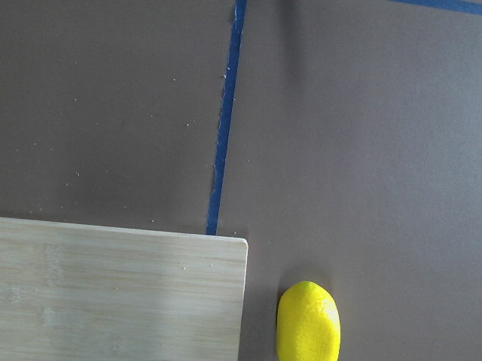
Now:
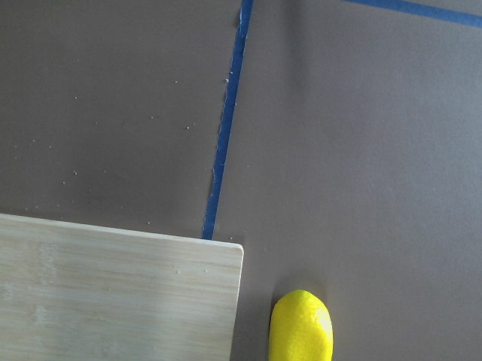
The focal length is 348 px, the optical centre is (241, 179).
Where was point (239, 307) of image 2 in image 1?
[246, 301]
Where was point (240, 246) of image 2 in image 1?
[244, 240]
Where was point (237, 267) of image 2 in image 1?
[242, 261]
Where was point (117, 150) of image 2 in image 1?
[119, 150]
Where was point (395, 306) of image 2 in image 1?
[401, 294]
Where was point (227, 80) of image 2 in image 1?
[224, 76]
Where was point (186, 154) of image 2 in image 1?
[187, 151]
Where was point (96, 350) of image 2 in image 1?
[105, 349]
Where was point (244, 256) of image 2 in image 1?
[248, 249]
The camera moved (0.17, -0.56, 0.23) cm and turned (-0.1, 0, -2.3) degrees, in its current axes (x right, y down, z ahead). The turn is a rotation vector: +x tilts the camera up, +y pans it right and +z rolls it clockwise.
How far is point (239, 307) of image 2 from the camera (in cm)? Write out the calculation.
Same point in image 1: (246, 301)
Lens distortion: small
Without the rotation = (246, 301) rotated by (0.1, 0, 2.3) degrees = (241, 300)
Shift in y = 300 - 307 = -7 px, too small to triangulate
Estimated depth ~ 33.2 cm
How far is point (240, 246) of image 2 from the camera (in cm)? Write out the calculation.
Same point in image 1: (244, 240)
Lens distortion: small
Without the rotation = (244, 240) rotated by (0.1, 0, 2.3) degrees = (242, 239)
Shift in y = 239 - 246 = -7 px, too small to triangulate
Estimated depth ~ 32.7 cm
